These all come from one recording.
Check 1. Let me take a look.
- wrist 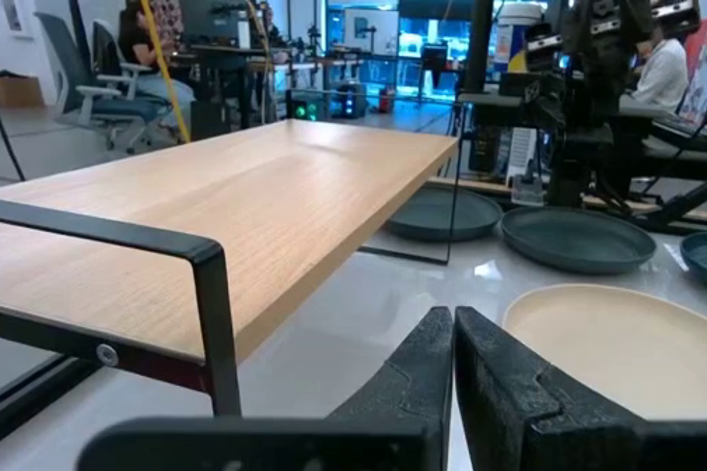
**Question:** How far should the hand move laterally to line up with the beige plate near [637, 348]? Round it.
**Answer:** right 18 cm

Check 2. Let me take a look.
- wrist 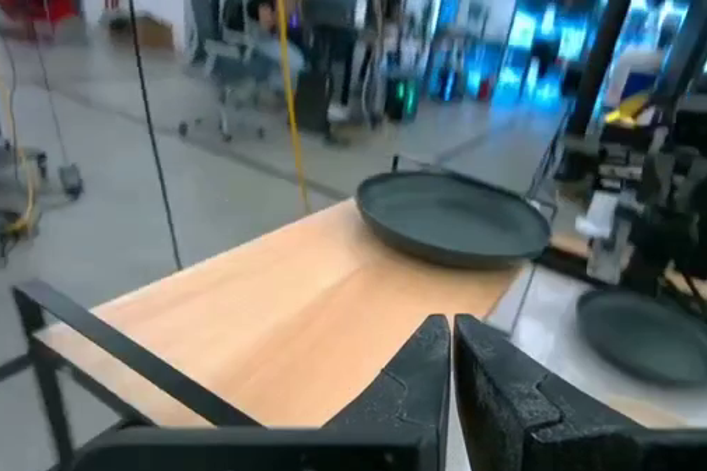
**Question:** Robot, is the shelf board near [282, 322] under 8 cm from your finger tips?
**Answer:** no

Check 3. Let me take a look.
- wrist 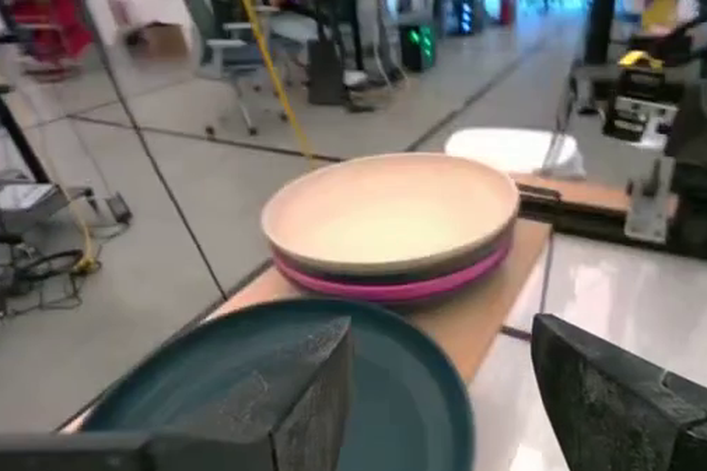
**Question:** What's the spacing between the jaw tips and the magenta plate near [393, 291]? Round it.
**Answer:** ~20 cm

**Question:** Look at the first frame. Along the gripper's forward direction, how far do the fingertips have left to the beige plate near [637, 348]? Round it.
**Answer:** ~24 cm

